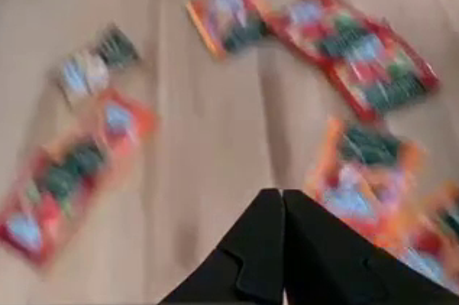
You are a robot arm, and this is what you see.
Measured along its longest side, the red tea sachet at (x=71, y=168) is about 14.4 cm.
